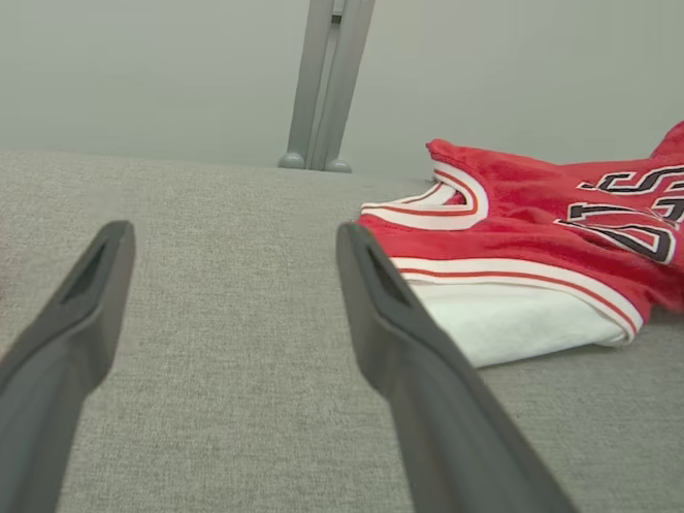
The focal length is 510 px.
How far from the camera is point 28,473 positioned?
57 millimetres

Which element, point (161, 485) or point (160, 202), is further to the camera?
point (160, 202)

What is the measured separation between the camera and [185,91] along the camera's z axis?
2.145 feet

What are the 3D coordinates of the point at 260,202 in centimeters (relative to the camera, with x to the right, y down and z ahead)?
(-5.9, -4.0, 36.6)

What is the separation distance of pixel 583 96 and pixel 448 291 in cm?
62.4

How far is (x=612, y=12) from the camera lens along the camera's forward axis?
0.716 m

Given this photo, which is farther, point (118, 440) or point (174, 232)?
point (174, 232)

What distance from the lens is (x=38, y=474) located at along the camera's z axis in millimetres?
60

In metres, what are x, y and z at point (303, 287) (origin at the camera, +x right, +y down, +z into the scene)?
(-0.022, 0.017, 0.293)

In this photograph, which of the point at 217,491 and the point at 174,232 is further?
the point at 174,232

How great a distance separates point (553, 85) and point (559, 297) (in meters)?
0.569

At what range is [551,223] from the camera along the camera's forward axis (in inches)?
13.88

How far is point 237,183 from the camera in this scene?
0.389 m

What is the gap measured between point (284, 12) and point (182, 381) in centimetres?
54.7

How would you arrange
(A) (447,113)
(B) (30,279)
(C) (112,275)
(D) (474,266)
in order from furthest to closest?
(A) (447,113) → (D) (474,266) → (B) (30,279) → (C) (112,275)

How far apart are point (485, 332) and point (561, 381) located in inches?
1.86

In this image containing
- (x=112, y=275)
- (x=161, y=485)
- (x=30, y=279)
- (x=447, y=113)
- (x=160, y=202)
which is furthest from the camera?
(x=447, y=113)

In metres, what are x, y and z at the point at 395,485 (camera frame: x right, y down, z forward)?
(0.020, 0.089, 0.215)

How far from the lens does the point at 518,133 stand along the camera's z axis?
79.8cm

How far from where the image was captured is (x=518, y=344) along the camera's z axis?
27.7cm

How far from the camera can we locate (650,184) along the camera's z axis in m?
0.380

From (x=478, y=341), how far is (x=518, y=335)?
0.076 ft

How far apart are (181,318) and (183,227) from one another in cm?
8.3
